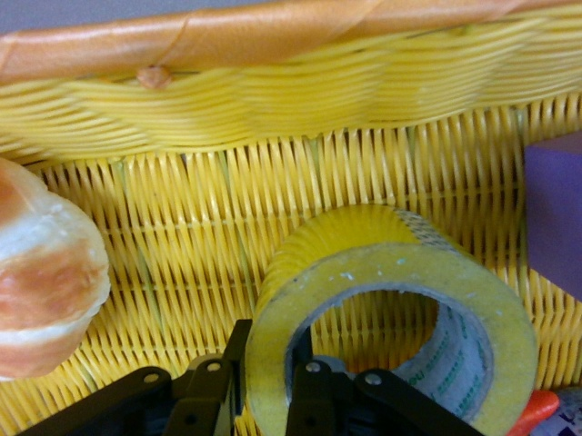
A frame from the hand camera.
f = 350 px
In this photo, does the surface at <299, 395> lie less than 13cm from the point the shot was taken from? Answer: Yes.
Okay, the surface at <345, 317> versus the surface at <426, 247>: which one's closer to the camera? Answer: For the surface at <345, 317> versus the surface at <426, 247>, closer to the camera is the surface at <426, 247>.
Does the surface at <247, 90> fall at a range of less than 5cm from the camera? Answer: No.
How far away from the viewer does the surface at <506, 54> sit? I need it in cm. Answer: The surface at <506, 54> is at a depth of 10.6cm.
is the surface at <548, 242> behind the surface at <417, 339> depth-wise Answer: No.
